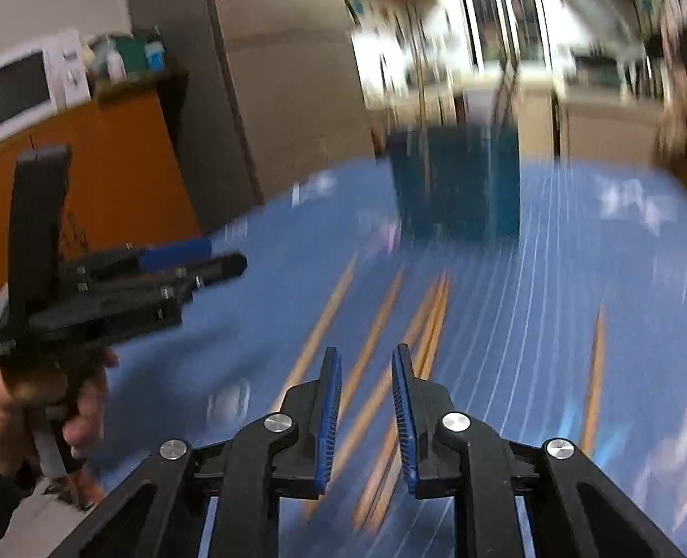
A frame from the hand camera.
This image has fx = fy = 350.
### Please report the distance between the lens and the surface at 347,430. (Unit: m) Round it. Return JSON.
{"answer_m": 0.21}

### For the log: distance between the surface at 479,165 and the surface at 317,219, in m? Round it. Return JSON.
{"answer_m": 0.29}

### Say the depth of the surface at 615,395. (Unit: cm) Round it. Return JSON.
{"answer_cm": 17}

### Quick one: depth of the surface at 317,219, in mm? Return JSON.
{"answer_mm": 540}

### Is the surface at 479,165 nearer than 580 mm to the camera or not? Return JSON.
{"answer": true}

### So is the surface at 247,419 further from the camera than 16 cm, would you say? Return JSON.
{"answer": true}

